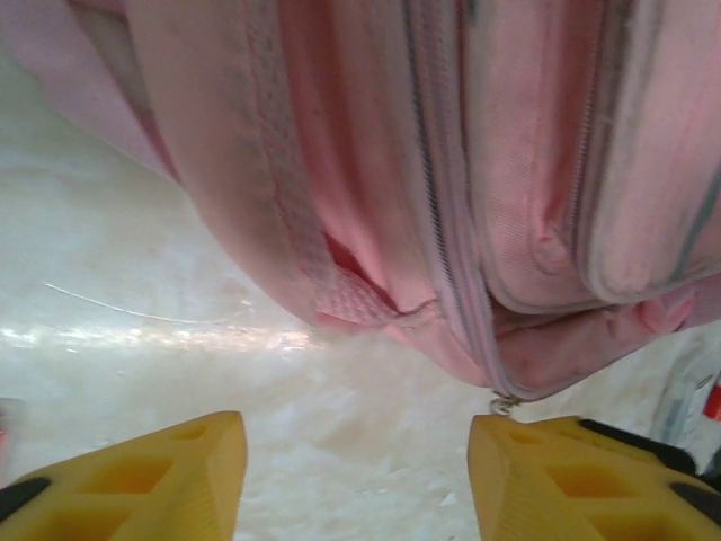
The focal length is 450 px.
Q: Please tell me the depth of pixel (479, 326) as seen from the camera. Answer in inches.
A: 5.6in
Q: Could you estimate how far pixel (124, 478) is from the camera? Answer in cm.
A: 7.2cm
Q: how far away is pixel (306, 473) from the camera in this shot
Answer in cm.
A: 21.8cm
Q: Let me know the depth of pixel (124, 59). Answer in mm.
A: 120mm
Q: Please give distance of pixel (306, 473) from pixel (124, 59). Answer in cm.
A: 18.9cm
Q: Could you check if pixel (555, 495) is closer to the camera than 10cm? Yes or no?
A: yes
